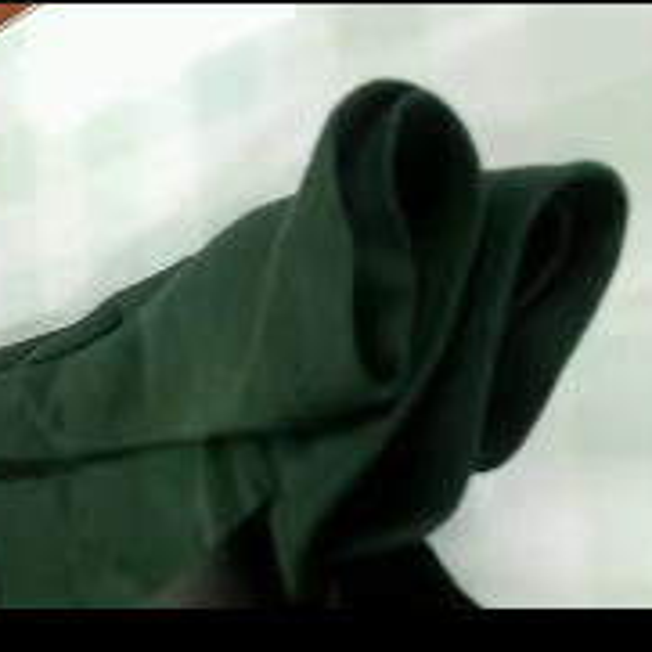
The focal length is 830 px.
What's the distance to the surface at (264, 99) from the camera position in centimeters? -> roughly 33.8 cm
Where along the depth axis is the surface at (239, 109), counting from the camera in centimeters? -> roughly 34.5 cm
Compute the depth of the surface at (606, 77) in camera coordinates. In centimeters, please. -> roughly 26.5 cm
Compute the depth of the surface at (470, 556) in camera coordinates. In centimeters, please. -> roughly 29.1 cm
From the camera, how far is the surface at (488, 138) in centimeters? -> roughly 28.7 cm
Estimate how far from the lens the surface at (73, 160) is. In centimeters, please. -> roughly 40.1 cm
